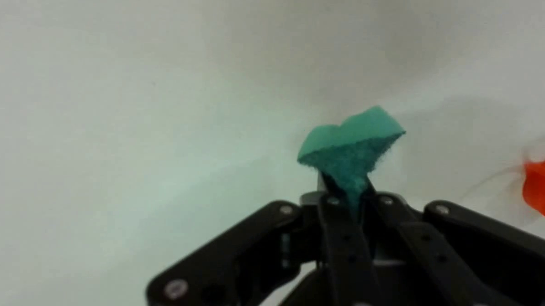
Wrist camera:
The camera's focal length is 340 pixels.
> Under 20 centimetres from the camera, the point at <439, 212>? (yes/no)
Yes
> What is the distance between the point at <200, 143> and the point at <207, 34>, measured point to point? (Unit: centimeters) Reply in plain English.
The distance from the point at <200, 143> to the point at <207, 34> is 6.2 centimetres.
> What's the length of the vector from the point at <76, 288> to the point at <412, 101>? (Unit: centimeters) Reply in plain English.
The distance of the point at <76, 288> from the point at <412, 101> is about 25.7 centimetres.
